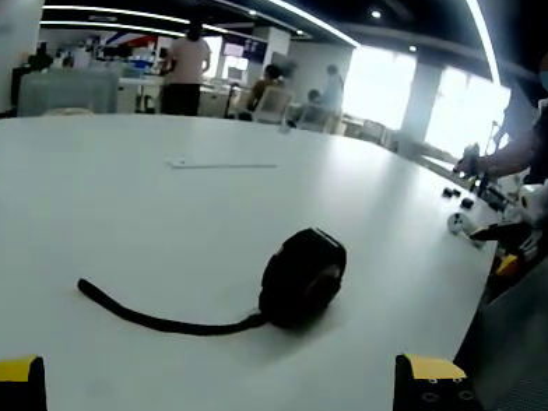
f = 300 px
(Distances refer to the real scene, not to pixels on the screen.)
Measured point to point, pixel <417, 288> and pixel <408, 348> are 0.141 m apart.
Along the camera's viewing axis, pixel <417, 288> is 0.400 m out.
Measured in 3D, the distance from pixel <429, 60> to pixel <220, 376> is 5.947 m.
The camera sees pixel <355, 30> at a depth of 5.142 m.
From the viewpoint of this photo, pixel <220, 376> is 0.202 m away.
